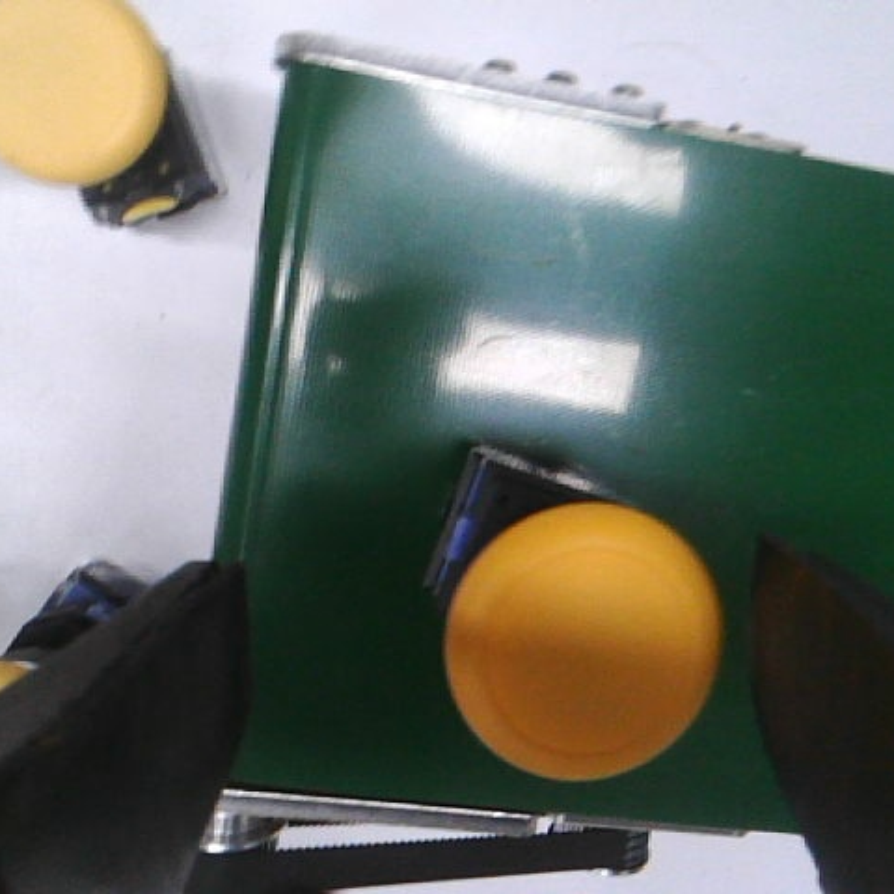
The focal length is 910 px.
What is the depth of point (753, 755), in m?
0.208
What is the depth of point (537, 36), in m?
0.251
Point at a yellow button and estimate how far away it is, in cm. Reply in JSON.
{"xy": [582, 647], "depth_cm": 15.0}
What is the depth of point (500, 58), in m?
0.249
